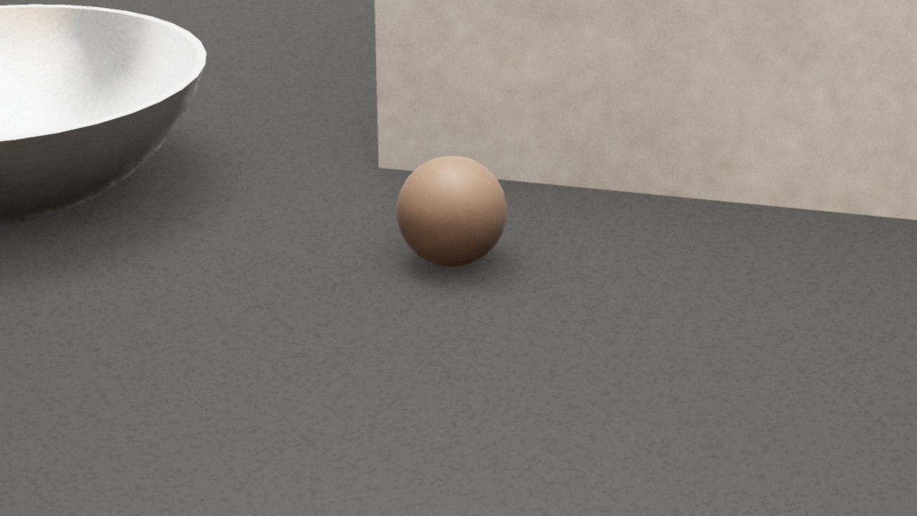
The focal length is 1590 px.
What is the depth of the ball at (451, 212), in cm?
52.0
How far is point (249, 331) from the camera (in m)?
0.491
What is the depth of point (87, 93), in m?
0.637
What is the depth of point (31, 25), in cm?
64.5
